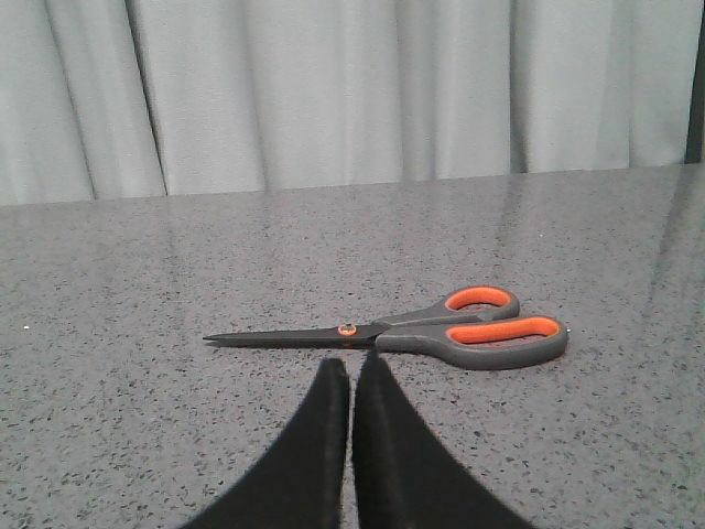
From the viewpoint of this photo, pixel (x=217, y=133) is 56.3 cm away.
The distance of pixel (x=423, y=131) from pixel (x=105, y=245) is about 35.7 cm.
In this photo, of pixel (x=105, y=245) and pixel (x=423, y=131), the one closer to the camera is pixel (x=105, y=245).
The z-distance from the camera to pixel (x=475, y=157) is 63.0 cm.
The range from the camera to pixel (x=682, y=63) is 66.4 cm.
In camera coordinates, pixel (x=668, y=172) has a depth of 63.4 cm.
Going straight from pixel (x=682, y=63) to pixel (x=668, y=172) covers 14.4 cm.
